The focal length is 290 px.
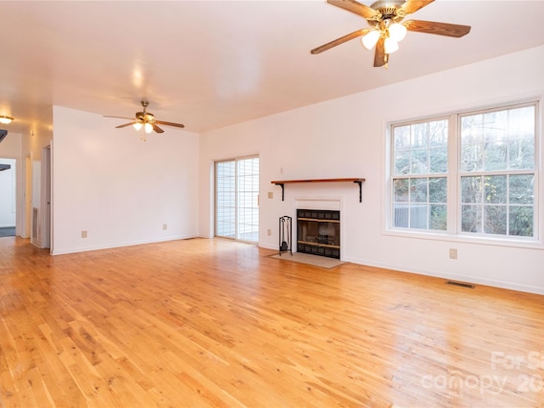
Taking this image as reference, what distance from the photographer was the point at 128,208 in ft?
21.1

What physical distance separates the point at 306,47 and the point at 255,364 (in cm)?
303

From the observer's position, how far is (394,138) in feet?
14.0

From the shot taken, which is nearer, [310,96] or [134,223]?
[310,96]

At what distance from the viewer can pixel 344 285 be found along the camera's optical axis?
352 cm

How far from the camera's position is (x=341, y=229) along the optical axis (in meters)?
4.74

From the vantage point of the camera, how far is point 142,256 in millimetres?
5314

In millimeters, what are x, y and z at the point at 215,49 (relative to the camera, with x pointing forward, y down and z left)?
(3217, -1691, 609)

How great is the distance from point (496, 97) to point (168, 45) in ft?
12.2

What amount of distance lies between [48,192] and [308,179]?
5.41 metres

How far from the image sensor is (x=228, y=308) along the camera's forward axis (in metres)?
2.86

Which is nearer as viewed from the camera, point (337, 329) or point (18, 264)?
point (337, 329)

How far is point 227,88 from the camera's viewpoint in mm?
4400

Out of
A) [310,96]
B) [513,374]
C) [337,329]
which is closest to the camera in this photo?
[513,374]

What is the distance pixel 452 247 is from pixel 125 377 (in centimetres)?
371

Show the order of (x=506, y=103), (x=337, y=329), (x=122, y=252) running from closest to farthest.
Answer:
(x=337, y=329), (x=506, y=103), (x=122, y=252)

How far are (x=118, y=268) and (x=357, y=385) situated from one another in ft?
13.1

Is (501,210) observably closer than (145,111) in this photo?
Yes

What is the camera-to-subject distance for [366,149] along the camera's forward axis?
14.5ft

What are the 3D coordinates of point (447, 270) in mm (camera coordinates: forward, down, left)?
(3674, 864, -2275)

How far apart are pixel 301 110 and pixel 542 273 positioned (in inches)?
162

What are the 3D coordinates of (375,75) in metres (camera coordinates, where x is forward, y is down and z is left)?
(3.82, -1.71, -1.38)

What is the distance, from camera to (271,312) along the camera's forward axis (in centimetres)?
274
